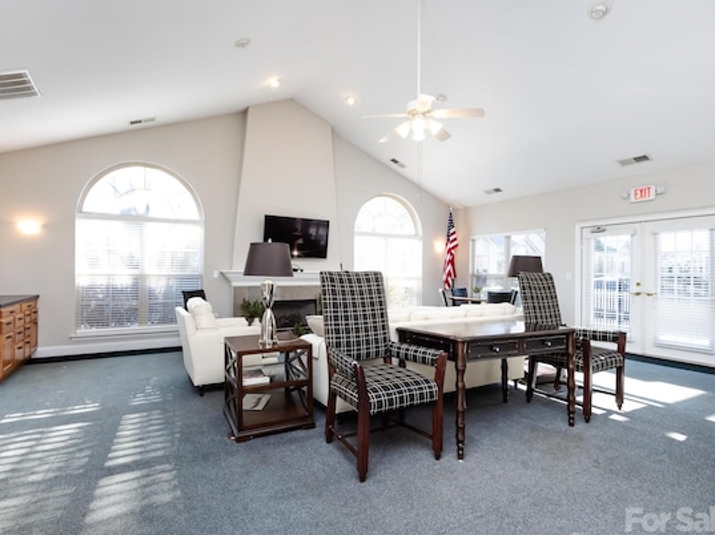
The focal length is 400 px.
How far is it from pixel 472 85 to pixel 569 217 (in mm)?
2973

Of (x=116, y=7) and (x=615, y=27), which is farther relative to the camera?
(x=615, y=27)

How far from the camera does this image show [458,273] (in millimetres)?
8976

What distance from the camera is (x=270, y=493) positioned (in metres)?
2.19

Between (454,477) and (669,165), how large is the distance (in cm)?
554

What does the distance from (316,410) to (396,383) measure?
1.25m

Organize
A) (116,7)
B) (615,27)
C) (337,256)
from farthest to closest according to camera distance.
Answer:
(337,256), (615,27), (116,7)

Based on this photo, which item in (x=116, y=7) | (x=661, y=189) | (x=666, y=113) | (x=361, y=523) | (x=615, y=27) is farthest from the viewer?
(x=661, y=189)

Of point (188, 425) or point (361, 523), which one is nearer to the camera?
point (361, 523)

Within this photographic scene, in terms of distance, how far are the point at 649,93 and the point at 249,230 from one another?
18.2 ft

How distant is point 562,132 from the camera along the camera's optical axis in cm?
564

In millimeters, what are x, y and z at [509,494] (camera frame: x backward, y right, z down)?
(-2264, 832, 1254)

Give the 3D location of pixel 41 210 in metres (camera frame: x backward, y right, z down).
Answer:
(-5.33, -4.39, -0.79)

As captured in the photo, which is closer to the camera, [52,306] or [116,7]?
[116,7]

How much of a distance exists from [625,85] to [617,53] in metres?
0.51

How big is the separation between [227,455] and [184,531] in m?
0.77

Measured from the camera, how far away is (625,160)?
5821mm

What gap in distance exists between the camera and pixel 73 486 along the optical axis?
86.2 inches

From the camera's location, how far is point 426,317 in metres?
3.69

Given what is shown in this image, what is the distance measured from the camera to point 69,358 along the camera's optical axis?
5348mm

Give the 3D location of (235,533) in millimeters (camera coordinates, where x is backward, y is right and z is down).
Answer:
(-1848, -577, 1242)

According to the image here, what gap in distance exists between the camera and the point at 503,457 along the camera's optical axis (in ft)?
8.92

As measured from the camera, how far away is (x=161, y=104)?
5.13 metres
